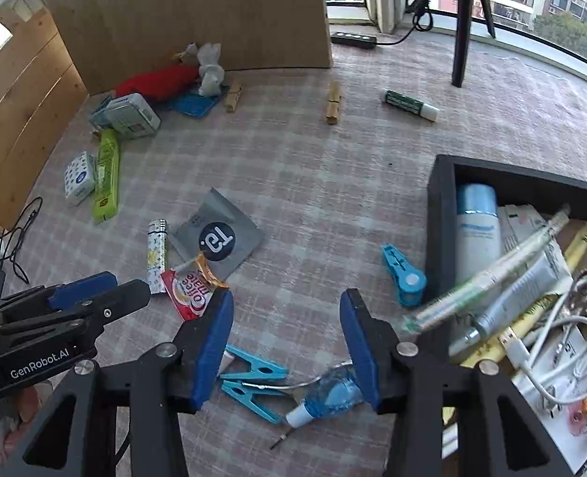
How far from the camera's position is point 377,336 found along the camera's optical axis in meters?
0.088

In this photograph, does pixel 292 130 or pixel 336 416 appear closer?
pixel 336 416

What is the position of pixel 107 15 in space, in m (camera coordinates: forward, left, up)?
(0.297, 0.314, 0.370)

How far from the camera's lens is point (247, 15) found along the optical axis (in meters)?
0.285

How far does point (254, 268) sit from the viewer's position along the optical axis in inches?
9.85

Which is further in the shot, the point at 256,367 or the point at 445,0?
the point at 445,0

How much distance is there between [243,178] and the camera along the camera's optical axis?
0.945 feet

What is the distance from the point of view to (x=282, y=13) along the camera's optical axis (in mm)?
274

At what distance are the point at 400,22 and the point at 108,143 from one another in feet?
1.581

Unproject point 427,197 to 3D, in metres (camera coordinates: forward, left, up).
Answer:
(0.240, -0.122, 0.035)

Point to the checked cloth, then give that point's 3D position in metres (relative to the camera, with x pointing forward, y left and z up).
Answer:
(308,170), at (0.276, -0.015, 0.066)

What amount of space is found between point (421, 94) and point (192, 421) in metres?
0.417

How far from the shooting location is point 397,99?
0.895 ft

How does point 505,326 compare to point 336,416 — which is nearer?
point 505,326

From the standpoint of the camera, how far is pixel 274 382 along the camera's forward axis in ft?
0.686

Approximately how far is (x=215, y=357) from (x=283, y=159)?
234mm

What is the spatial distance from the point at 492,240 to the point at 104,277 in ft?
0.982

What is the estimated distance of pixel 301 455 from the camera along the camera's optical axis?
183 mm
